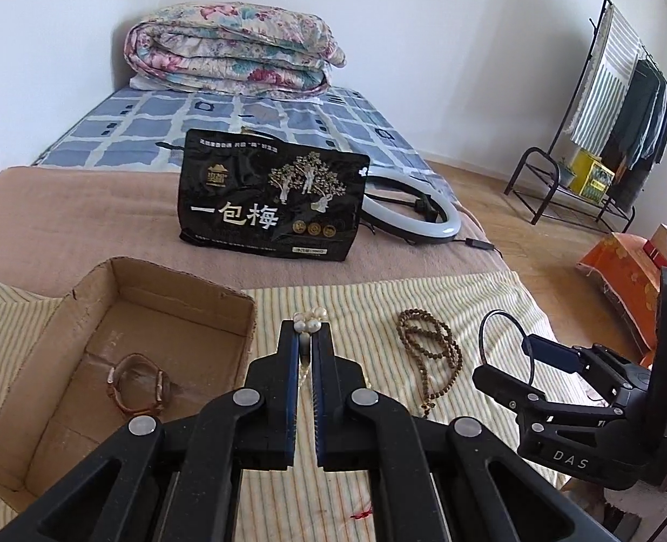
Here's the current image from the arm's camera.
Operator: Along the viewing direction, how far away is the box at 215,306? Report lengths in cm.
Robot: 31.1 centimeters
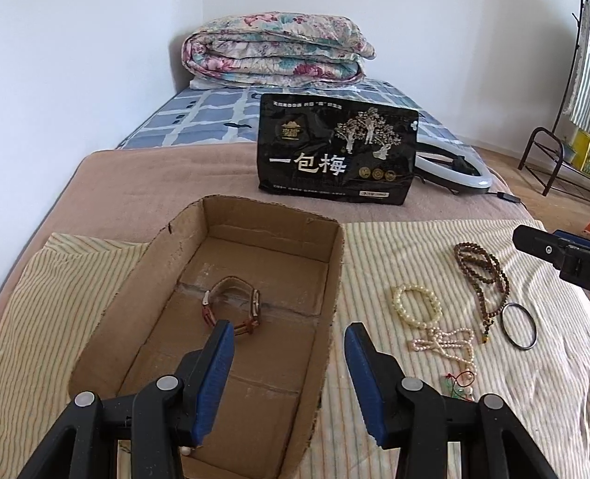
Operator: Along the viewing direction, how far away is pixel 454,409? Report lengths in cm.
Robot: 6.4 centimeters
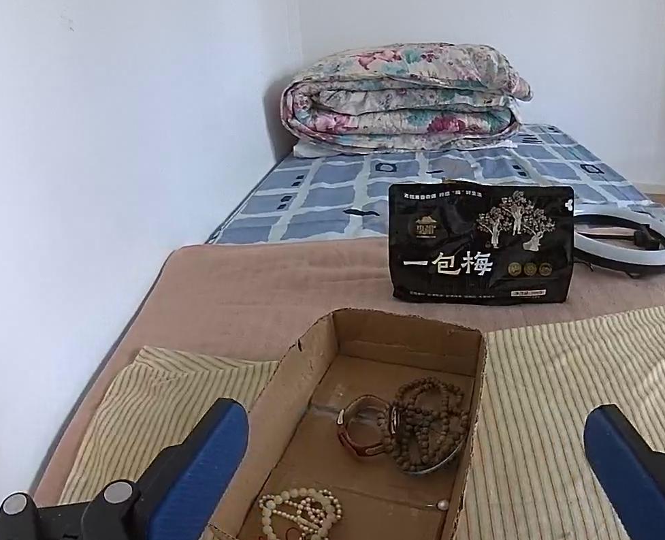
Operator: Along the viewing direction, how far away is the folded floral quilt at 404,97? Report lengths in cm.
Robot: 114.7 centimeters
